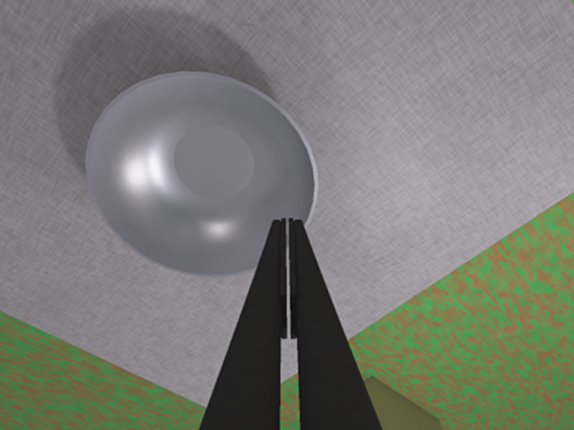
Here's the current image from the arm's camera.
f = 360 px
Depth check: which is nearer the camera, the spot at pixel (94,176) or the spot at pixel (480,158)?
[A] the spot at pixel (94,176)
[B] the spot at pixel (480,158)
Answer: [A] the spot at pixel (94,176)
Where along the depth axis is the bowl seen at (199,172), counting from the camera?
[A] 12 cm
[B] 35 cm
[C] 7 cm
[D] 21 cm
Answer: [B] 35 cm
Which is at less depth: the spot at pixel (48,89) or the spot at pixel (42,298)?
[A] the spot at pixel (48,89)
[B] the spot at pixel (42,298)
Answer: [A] the spot at pixel (48,89)
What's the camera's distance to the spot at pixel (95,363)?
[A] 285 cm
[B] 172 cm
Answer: [B] 172 cm
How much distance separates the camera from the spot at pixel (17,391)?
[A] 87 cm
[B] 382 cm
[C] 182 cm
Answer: [C] 182 cm
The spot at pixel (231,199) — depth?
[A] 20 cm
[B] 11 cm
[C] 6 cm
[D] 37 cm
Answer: [D] 37 cm
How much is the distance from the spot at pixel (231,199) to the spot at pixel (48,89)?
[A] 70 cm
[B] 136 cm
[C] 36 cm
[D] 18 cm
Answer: [D] 18 cm
